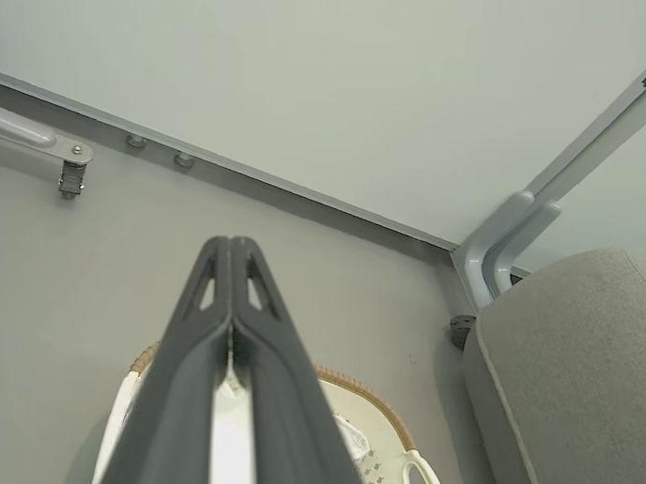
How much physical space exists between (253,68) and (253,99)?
0.050m

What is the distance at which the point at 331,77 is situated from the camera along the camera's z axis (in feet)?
2.290

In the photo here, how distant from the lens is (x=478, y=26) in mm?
679

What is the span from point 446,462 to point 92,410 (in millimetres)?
488

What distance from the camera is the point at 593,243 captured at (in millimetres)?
1008

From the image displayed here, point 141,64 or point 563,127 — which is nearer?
point 141,64

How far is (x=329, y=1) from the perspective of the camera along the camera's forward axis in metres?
0.623

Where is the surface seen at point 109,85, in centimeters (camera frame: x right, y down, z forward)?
(-32.6, -24.5, 65.4)

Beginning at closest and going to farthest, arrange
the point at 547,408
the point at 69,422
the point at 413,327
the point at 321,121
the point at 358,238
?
the point at 69,422
the point at 547,408
the point at 321,121
the point at 413,327
the point at 358,238

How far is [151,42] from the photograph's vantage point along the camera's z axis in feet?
2.031

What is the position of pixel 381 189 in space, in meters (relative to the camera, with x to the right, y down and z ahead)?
(0.101, -0.094, 0.857)

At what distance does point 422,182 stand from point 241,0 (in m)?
0.437

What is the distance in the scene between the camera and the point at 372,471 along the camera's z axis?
1.613 ft

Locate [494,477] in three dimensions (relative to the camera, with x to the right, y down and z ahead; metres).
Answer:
(0.239, 0.336, 0.721)

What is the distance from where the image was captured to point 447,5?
652 millimetres

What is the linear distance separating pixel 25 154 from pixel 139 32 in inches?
10.45

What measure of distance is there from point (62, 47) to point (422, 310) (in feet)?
2.475

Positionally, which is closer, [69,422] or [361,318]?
[69,422]

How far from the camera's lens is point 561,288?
0.658m

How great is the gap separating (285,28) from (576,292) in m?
0.508

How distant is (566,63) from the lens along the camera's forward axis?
0.735m

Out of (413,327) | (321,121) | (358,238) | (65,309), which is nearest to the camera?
(65,309)

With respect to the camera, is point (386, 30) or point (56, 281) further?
point (386, 30)
